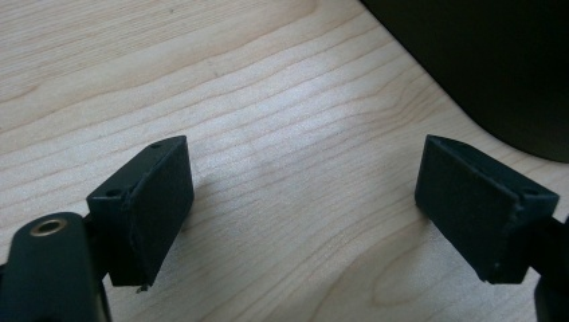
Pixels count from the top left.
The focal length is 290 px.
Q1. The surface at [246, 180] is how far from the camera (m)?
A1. 0.103

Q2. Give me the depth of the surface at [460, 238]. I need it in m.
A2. 0.075

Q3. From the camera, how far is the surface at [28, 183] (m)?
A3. 0.102

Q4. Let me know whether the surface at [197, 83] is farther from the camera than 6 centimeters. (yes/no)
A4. Yes

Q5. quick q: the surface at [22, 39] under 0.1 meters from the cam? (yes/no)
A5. No

